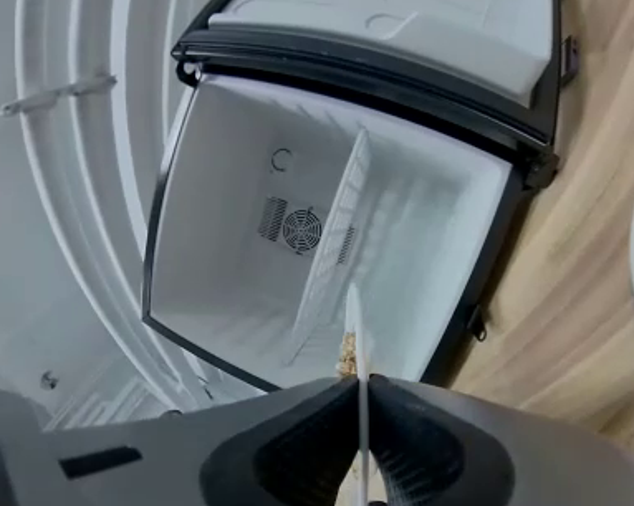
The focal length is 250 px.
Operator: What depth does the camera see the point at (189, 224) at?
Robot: About 40.0 cm.
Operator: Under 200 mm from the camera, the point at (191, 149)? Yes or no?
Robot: No.
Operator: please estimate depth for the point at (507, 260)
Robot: About 24.6 cm.
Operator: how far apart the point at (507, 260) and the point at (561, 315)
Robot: About 12.4 cm.
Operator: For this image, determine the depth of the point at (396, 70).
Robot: About 19.3 cm.
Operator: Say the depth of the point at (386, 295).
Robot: About 48.1 cm.
